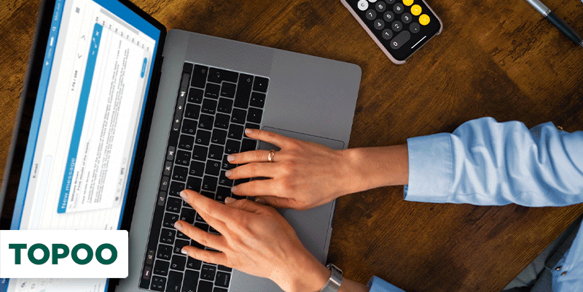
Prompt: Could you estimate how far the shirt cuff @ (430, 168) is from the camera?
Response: about 50.2 centimeters

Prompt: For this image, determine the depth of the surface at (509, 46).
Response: about 53.7 centimeters

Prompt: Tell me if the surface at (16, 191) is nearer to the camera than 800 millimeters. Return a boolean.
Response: true

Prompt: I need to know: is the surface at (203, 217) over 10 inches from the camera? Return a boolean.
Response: true

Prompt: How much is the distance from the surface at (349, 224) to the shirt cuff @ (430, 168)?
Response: about 12.5 centimeters

